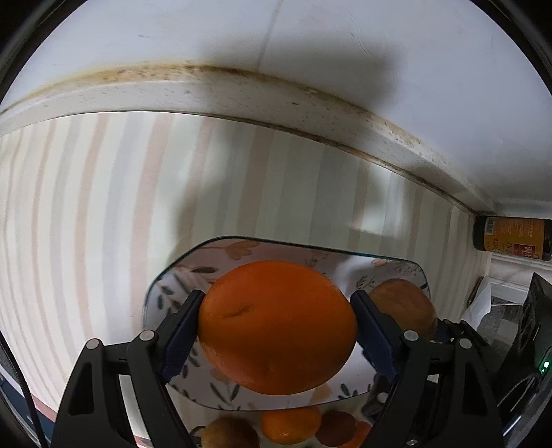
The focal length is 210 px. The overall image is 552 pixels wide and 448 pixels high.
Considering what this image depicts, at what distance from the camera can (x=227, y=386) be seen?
14.7 cm

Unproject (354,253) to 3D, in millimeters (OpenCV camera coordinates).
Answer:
(60, 15, 156)

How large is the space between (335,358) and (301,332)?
24 mm

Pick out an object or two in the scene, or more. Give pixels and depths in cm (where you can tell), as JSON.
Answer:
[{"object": "apple", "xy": [404, 307], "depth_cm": 11.9}, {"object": "floral plate", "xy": [193, 272], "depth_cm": 12.6}, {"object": "orange label", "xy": [514, 237]}, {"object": "striped cloth", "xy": [104, 206], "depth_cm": 12.3}, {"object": "brownish fruit", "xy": [229, 434]}]

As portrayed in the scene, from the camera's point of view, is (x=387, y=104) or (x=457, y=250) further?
(x=457, y=250)

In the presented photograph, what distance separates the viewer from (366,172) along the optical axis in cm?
18.5

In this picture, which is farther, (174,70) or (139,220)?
(139,220)

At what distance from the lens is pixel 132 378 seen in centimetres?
4.3

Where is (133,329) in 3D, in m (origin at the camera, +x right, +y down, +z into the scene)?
(-0.122, 0.081, 0.134)

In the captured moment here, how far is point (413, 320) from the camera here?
11.0cm

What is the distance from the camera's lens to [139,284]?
13.6 cm

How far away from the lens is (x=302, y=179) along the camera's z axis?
16.7 centimetres

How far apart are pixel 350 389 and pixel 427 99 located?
0.865 feet

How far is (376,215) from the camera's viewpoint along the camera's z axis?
192 millimetres

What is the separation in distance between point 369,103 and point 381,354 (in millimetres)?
142

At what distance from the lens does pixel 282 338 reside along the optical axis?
78 mm

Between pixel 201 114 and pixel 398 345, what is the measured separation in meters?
0.178

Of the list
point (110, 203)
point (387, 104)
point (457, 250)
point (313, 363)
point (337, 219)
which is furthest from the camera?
point (457, 250)
